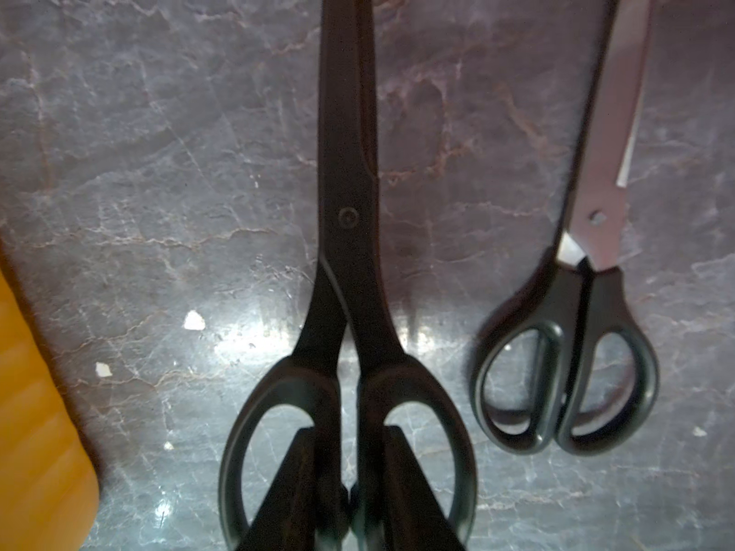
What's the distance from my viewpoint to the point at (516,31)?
3.8 in.
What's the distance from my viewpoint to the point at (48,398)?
4.7 in.
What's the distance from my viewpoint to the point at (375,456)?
3.2 in.
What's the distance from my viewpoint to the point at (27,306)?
4.6 in.
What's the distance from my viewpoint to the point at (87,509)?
5.2 in.
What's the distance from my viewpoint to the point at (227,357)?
5.0 in.
